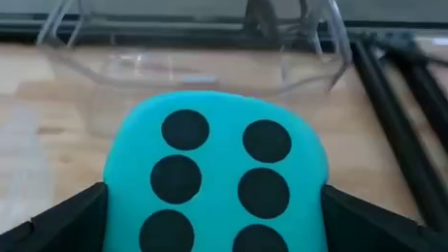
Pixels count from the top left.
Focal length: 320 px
Camera distance of the turquoise die near 215,201?
A. 4 inches
B. 3 inches
C. 1 inch
D. 2 inches
=> A.
